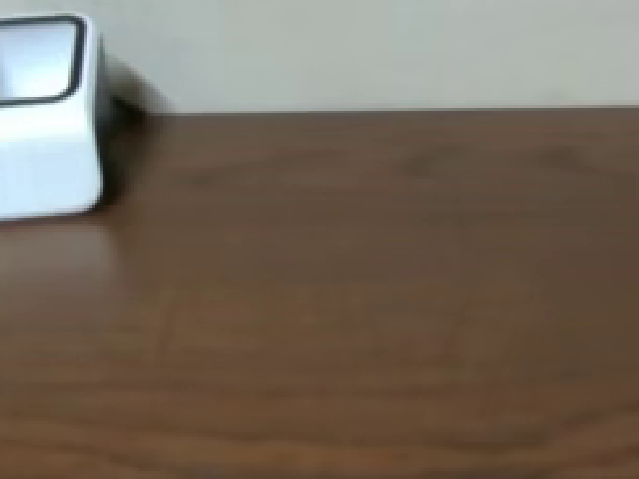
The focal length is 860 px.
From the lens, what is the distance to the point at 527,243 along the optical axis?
45.3 cm

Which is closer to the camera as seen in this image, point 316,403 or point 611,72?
point 316,403

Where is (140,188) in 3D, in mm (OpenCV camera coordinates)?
(-109, -32, 537)

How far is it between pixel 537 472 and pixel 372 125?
332 millimetres

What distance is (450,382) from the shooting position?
0.364m

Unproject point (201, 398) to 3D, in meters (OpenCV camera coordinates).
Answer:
(-0.049, 0.067, 0.367)

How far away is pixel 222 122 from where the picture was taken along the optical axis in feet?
2.035

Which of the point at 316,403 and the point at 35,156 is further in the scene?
the point at 35,156

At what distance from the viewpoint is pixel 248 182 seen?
1.754ft

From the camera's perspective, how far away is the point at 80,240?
487 millimetres

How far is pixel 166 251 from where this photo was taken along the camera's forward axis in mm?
472

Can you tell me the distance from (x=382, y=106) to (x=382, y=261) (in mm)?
207

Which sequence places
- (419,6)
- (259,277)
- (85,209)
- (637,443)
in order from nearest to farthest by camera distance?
(637,443) → (259,277) → (85,209) → (419,6)

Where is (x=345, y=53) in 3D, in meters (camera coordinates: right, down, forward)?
(0.020, -0.131, 0.605)

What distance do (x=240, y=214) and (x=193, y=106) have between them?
0.547 feet

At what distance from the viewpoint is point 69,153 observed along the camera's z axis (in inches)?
18.90

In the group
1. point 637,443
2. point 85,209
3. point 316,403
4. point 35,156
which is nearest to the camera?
point 637,443

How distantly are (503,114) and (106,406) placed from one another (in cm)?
35.7

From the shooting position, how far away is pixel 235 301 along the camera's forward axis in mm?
426

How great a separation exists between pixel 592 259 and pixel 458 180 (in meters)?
0.112

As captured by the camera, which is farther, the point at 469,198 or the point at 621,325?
the point at 469,198

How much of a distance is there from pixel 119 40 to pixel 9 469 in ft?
1.179

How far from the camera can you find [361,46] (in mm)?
600
